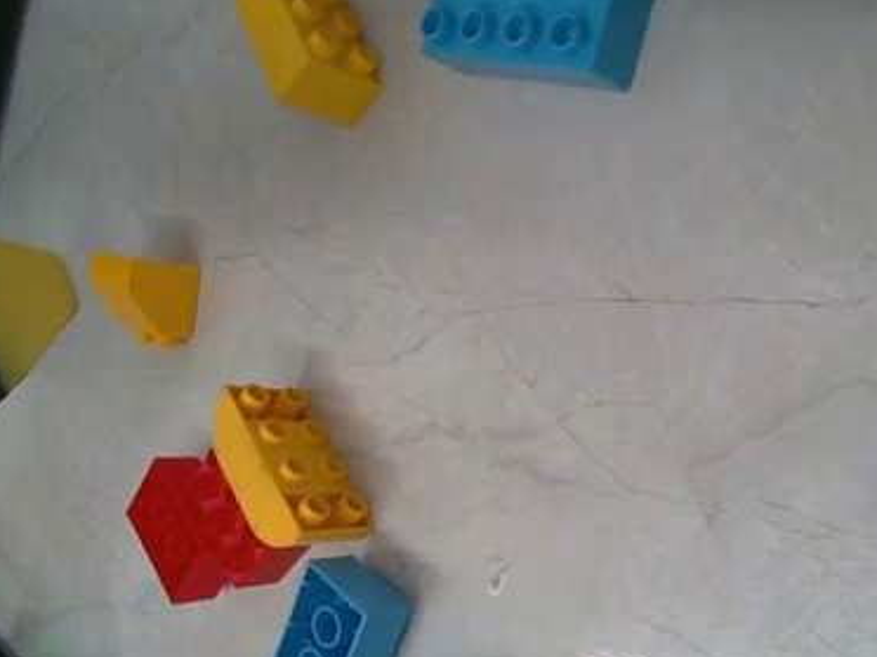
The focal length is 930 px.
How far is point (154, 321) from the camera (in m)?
0.36
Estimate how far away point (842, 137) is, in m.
0.21
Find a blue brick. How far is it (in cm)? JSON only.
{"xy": [345, 627], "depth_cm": 28.9}
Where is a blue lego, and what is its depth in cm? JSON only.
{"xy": [529, 10], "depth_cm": 24.6}
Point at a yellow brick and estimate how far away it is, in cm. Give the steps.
Location: (302, 22)
Edges: (262, 63), (356, 19)
Size in the image = √((356 - 262)² + (63 - 19)²) = 104 px
Actual size ≈ 3.5 cm
Distance from the camera = focal length × actual size / size in the image = 930 × 3.5 / 104 = 31.3 cm
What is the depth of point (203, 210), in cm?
37.5
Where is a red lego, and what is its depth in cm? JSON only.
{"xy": [203, 549], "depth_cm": 33.3}
